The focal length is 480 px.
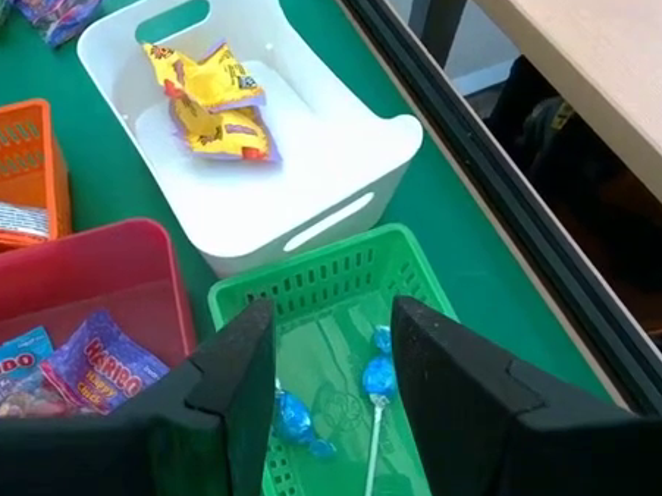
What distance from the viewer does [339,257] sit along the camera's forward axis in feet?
0.854

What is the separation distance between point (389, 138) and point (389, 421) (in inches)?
6.27

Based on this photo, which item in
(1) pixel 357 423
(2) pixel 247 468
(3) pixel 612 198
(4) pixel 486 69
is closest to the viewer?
(2) pixel 247 468

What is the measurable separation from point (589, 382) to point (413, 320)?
0.241 meters

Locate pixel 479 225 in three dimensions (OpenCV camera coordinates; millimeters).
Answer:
(98, -15, 328)

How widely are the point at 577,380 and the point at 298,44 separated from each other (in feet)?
0.885

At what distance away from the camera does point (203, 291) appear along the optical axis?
0.989ft

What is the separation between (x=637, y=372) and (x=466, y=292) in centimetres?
9.7

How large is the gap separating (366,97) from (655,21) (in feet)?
0.740

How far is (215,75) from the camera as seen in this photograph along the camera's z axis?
12.54 inches

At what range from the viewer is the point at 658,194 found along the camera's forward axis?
34.1 centimetres

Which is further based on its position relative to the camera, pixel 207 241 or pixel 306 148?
pixel 306 148

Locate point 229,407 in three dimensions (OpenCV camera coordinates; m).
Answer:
(-0.013, 0.021, 0.061)

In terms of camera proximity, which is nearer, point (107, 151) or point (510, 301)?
point (510, 301)

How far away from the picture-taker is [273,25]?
12.99 inches

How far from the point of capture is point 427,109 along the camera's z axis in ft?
1.193

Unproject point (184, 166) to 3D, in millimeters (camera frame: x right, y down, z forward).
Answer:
(-106, -59, 335)

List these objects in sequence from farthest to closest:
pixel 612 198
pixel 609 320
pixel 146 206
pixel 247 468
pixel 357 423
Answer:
1. pixel 612 198
2. pixel 146 206
3. pixel 609 320
4. pixel 357 423
5. pixel 247 468

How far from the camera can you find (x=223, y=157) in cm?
32.0

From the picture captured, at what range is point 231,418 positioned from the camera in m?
0.062

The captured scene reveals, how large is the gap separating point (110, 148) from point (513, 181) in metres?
0.286

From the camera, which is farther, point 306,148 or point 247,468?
point 306,148

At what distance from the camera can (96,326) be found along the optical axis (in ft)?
0.882
